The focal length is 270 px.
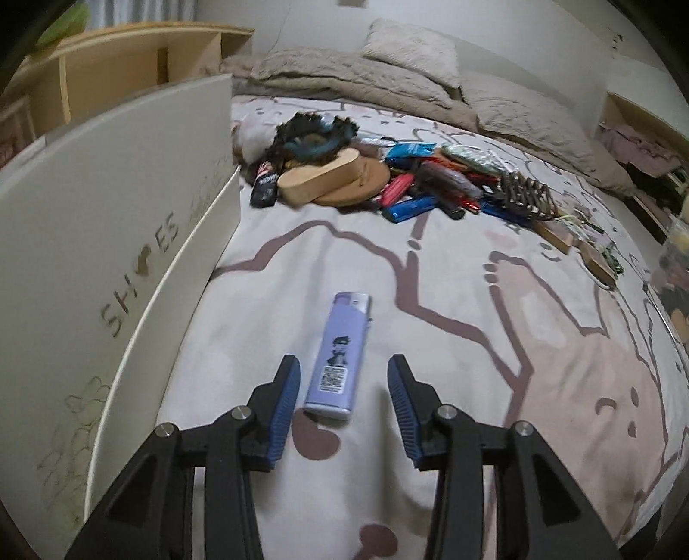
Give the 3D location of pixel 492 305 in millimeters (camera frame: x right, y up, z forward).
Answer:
(119, -8, 184)

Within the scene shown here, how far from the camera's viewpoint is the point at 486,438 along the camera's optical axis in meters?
0.066

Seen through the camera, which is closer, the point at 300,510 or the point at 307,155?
the point at 300,510

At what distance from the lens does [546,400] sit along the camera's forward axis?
0.129 metres

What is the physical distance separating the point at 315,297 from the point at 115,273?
0.384 feet

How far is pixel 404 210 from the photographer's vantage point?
256 mm

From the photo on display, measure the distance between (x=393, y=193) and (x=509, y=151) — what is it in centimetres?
63.9

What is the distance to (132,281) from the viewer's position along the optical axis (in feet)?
0.263

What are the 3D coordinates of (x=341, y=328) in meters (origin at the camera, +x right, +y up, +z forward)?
(0.000, -0.017, 0.138)

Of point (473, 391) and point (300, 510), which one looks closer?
point (300, 510)

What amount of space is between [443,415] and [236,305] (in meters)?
0.128

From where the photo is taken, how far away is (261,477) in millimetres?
92

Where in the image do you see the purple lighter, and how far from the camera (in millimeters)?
(338,355), 127 millimeters

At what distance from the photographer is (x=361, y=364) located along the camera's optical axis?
0.458ft

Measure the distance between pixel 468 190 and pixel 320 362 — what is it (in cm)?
28.3

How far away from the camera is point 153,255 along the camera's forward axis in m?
0.093

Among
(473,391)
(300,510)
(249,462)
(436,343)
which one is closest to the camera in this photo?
(249,462)

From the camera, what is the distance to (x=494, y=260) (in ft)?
0.740

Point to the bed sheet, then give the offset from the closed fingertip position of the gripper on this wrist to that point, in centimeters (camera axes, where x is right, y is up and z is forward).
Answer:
(495,344), offset (10.6, 0.1, 2.8)
